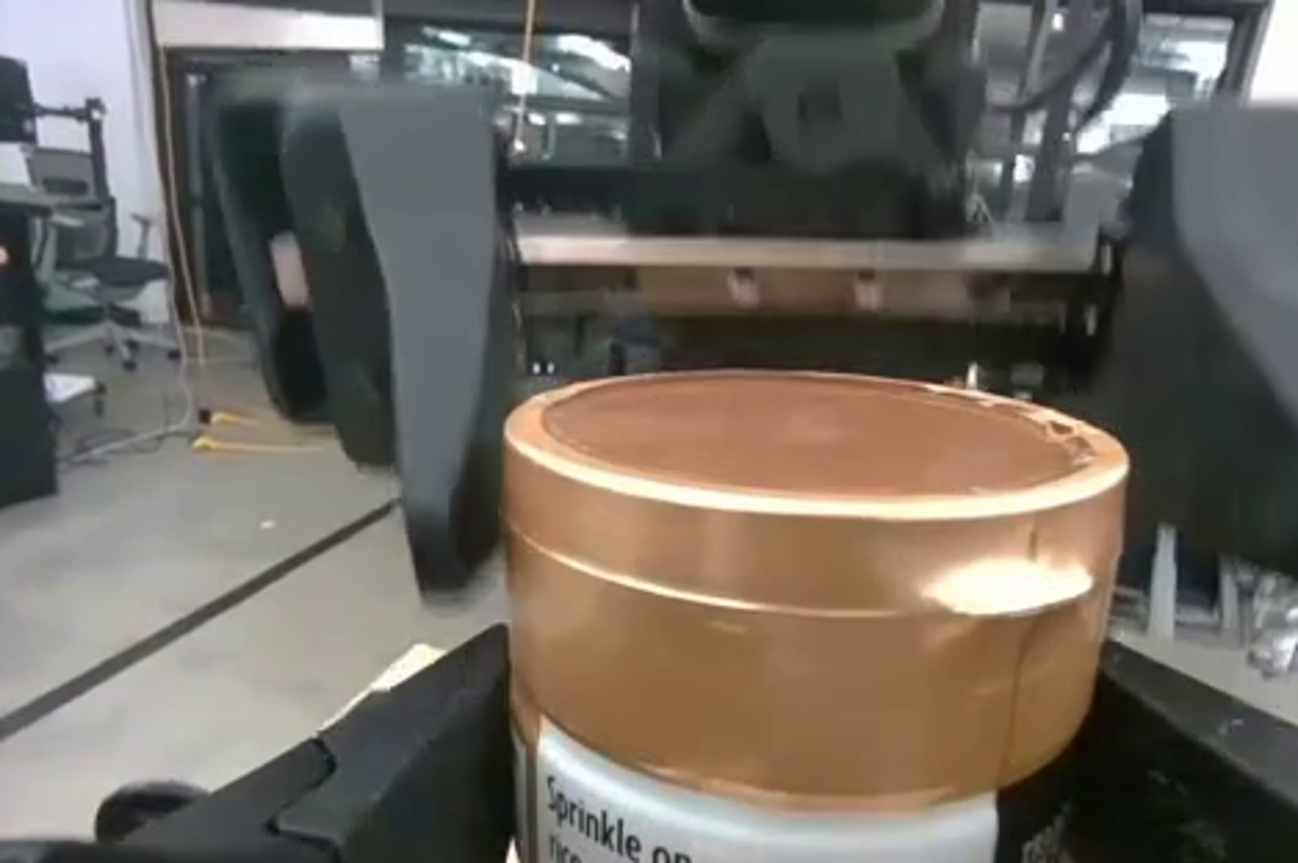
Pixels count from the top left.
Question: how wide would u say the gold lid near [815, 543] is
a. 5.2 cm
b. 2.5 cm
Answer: a.

